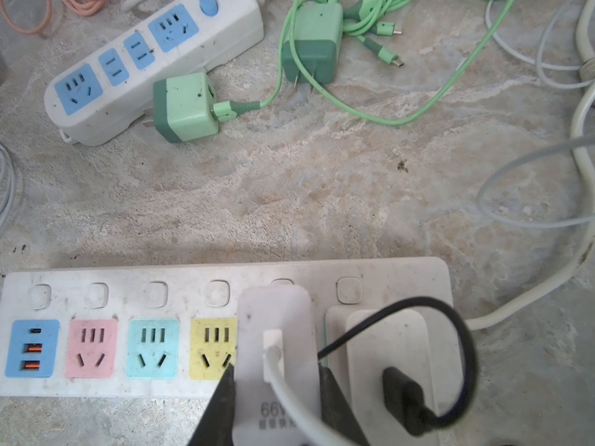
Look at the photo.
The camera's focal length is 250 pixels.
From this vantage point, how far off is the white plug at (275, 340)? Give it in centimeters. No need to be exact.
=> 8 centimeters.
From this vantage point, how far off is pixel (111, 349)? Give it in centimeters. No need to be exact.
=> 15 centimeters.
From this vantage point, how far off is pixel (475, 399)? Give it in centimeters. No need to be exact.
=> 17 centimeters.
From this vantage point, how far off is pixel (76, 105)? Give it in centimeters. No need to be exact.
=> 20 centimeters.
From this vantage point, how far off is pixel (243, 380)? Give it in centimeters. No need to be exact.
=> 8 centimeters.
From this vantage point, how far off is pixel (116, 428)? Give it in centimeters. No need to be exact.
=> 17 centimeters.
